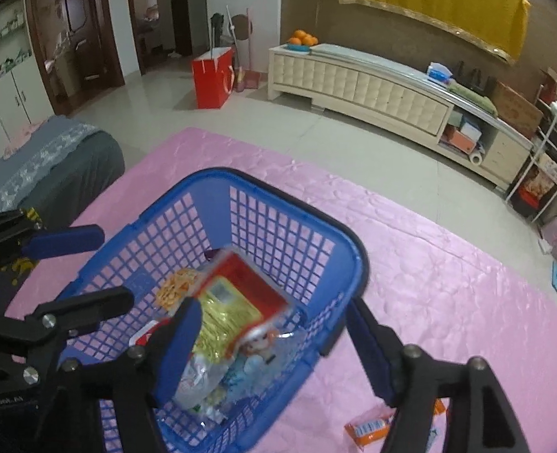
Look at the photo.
(1) am i right that the surface at (331, 289) is further from camera than the surface at (84, 99)
Reply YES or NO.
Solution: NO
(2) am i right that the surface at (153, 97) is further from camera than the surface at (446, 175)
Reply YES or NO.
Solution: YES
(3) am i right that the surface at (317, 149) is further from camera than the surface at (188, 120)
Reply YES or NO.
Solution: NO
(4) does the camera sit more than 1 m from the surface at (126, 133)
Reply YES or NO.
Solution: YES
(5) Find the real distance, not the image one, between the surface at (317, 149) and the surface at (331, 289). (Unit: meters)
Solution: 1.08
